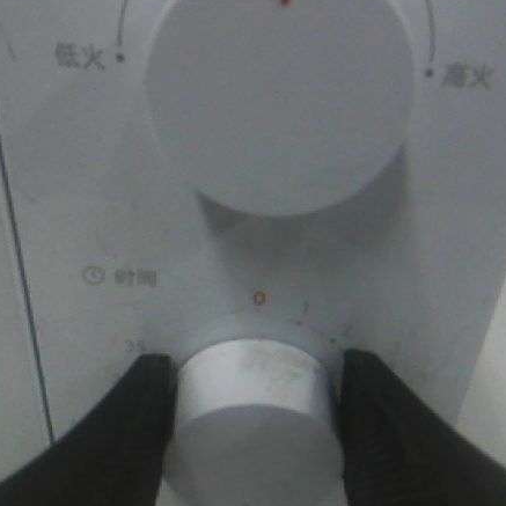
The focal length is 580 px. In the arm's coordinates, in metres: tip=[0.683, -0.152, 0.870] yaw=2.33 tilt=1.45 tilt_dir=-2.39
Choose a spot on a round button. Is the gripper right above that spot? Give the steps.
Round button: at (280, 100)
Where the gripper would land: (254, 396)
Offset right in the image ≈ -0.003 m
Offset up in the image ≈ -0.016 m (as if seen from straight overhead; perspective puts the point's pixel above the landing spot)
Image right, in the arm's axes = (cos(yaw), sin(yaw)) = (cos(2.33), sin(2.33)) = (-0.688, 0.725)
Image up, in the arm's axes = (-sin(yaw), cos(yaw)) = (-0.725, -0.688)
Move = offset right × image right + offset up × image up = -0.003 × (-0.688, 0.725) + (-0.016) × (-0.725, -0.688) = (0.014, 0.009) m
New position = tip + move = (0.683, -0.152) + (0.014, 0.009) = (0.697, -0.143) m
Distance to move = √(0.014² + 0.009²) = 0.017 m
Lined up (within 0.02 m)? 0.017 < 0.02, so yes
